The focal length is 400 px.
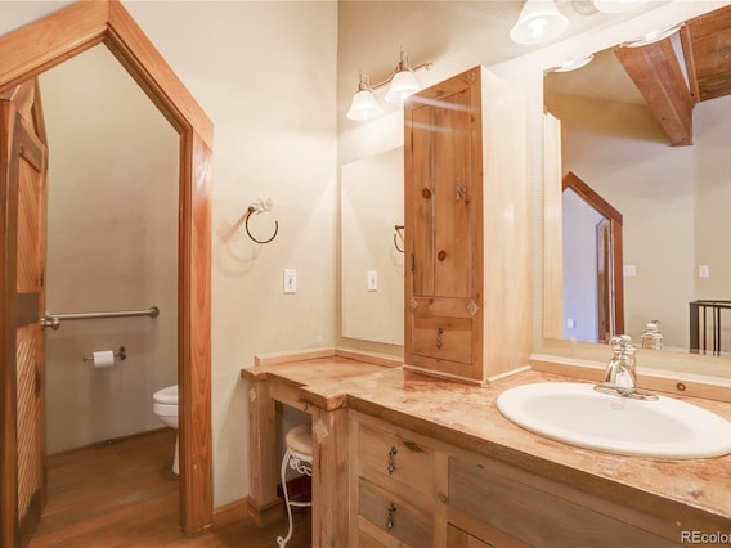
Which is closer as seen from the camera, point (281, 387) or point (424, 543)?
point (424, 543)

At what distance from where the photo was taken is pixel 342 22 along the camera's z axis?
2.26 metres

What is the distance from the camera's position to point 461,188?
137cm

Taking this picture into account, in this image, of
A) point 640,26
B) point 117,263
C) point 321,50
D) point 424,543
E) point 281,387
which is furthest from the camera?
point 117,263

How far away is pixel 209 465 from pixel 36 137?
1.71 m

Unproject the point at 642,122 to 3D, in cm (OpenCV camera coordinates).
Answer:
(87, -48, 128)

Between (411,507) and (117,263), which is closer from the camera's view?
(411,507)

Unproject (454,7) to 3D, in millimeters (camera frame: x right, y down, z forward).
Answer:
(378, -1135, 1695)

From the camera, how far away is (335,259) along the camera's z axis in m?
2.29

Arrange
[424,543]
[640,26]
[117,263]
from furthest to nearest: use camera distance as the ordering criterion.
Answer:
[117,263] → [640,26] → [424,543]

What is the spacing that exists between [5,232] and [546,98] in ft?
6.53

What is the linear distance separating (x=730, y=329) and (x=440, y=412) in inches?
33.2

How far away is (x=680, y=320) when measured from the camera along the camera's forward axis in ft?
3.98

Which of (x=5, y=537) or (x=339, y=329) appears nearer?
(x=5, y=537)

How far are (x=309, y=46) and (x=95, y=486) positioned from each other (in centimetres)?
272

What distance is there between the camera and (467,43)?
1.67 meters

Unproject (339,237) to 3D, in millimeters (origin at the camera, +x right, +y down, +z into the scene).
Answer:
(-154, -212, 2279)

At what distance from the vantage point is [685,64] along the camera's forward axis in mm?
1197

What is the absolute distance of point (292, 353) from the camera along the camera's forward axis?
208 centimetres

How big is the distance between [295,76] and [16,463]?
83.7 inches

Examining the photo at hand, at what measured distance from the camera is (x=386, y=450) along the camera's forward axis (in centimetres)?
115

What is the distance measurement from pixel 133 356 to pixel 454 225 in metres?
2.62

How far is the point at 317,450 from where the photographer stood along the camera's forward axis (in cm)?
128
